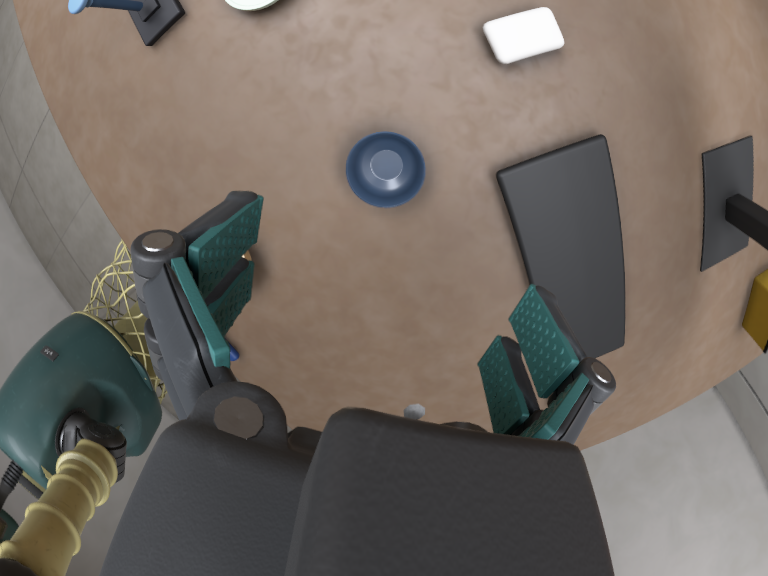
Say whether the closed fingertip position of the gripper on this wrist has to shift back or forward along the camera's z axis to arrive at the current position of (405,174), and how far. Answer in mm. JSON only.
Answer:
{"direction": "forward", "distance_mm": 288}

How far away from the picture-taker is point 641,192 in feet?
1.331

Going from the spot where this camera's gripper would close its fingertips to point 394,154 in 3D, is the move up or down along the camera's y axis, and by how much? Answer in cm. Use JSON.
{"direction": "up", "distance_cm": 17.8}

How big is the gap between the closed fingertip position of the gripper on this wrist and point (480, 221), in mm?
370

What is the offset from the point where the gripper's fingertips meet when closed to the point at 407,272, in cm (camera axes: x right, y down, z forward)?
(3.7, -2.6, 38.3)

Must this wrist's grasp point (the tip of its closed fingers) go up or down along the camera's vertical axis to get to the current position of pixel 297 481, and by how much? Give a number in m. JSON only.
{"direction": "down", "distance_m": 0.026}

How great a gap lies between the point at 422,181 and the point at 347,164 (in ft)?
0.315

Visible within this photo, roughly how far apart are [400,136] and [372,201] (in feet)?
0.307

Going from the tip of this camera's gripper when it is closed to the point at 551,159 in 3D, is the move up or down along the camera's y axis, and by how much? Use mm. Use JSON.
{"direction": "up", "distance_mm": 173}

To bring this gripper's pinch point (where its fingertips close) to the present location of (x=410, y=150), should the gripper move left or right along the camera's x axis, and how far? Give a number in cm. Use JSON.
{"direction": "right", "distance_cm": 3.4}

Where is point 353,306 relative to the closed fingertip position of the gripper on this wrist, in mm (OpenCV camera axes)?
(-53, 31, 427)

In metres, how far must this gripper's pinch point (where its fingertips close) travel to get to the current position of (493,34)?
0.365

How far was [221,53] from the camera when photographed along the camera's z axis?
1.113ft

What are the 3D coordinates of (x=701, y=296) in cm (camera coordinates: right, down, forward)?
(71.8, 1.9, 49.9)

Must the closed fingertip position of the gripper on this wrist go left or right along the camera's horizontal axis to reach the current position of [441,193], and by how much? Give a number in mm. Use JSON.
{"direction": "right", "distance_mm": 80}

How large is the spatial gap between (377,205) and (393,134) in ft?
0.311

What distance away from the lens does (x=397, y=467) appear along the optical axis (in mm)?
25

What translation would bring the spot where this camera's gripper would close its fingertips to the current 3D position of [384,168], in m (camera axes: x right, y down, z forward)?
(0.000, -0.162, 0.288)

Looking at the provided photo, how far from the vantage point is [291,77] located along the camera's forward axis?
0.363 metres

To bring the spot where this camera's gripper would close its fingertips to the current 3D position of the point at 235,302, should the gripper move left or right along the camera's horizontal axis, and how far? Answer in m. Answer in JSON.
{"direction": "left", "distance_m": 0.059}
